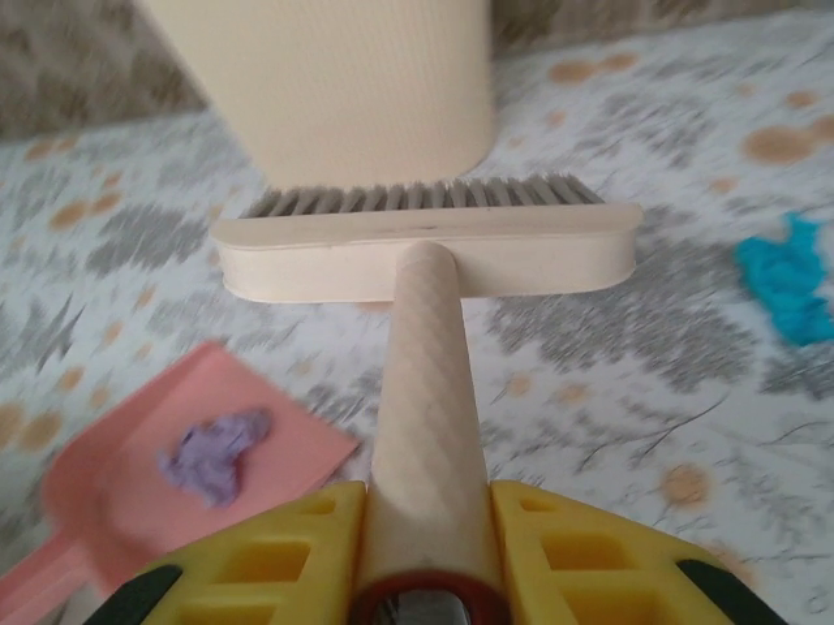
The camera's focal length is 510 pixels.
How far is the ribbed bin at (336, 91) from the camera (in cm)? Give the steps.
Actual span ≈ 19.6 cm
Edges: (206, 93), (490, 93)
Span in pixels = 490 − 206 = 284 px
Depth = focal length × actual span ÷ span in pixels = 510 × 19.6 ÷ 284 = 35.2 cm
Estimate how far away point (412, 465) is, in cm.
8.7
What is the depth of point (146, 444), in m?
0.32
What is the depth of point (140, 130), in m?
0.58
